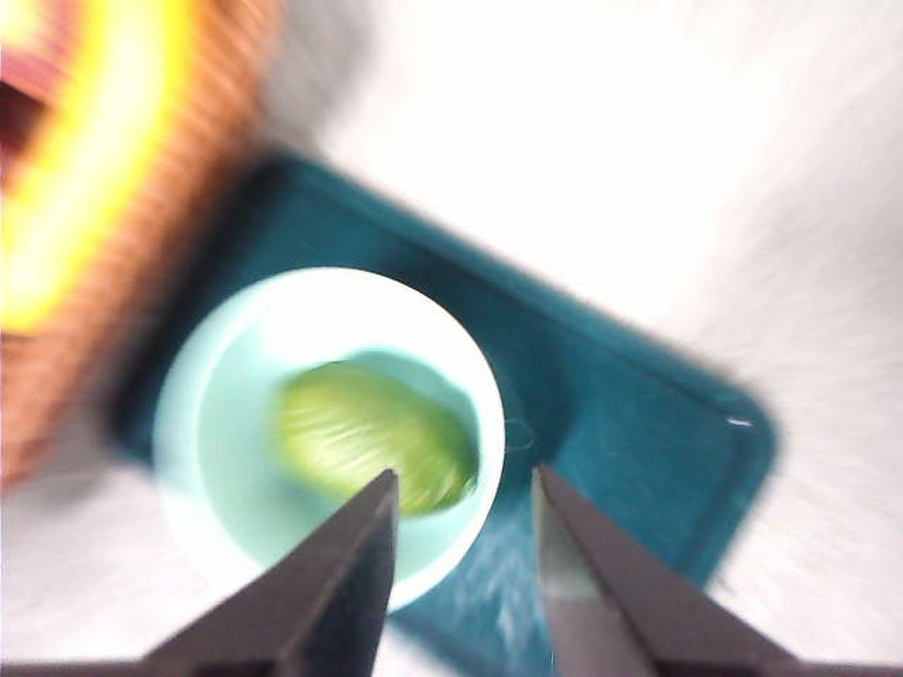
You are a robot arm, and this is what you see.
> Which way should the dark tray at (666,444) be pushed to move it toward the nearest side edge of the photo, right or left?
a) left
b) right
b
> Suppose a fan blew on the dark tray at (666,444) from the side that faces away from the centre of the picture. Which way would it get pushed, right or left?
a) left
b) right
a
